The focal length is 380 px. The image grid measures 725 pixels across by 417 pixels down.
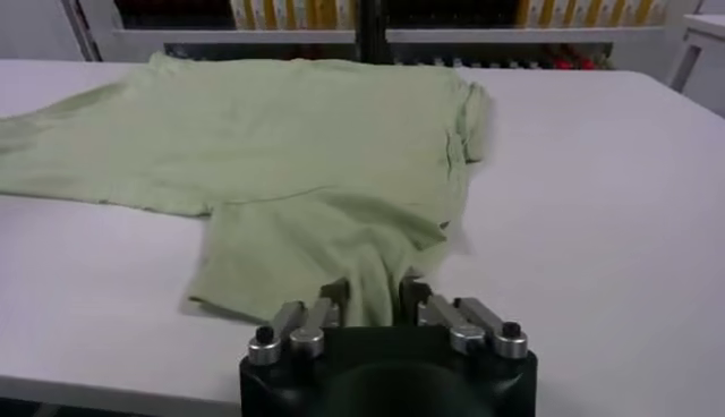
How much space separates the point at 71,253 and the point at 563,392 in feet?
1.19

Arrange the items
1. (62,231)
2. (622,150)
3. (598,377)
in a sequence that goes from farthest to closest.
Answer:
(622,150) → (62,231) → (598,377)

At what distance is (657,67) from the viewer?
125.4 centimetres

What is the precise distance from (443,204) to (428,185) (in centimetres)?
3.2

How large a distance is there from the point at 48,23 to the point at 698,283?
2865 millimetres

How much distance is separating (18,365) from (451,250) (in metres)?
0.29

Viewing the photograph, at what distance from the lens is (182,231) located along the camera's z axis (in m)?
0.32

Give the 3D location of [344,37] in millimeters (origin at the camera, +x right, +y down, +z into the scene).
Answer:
(-74, -589, 1261)

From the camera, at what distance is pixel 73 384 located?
0.22 m

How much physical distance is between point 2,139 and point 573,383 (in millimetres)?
601

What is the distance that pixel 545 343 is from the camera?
23.5 centimetres

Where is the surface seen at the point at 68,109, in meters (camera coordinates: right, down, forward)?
(-0.395, -0.137, 0.493)

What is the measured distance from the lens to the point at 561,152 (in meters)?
0.42

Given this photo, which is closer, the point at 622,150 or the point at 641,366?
the point at 641,366

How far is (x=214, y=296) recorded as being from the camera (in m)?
0.25

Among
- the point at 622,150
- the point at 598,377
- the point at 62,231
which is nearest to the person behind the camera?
the point at 598,377

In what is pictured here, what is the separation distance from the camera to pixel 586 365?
22.3cm

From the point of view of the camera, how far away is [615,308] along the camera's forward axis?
25.4 centimetres

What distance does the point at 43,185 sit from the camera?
14.21 inches

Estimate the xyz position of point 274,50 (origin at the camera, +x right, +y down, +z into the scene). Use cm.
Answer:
(-33.1, -58.3, 134.3)

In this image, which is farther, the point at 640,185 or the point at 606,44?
the point at 606,44

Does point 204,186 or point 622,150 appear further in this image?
point 622,150

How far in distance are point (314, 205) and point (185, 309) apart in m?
0.12
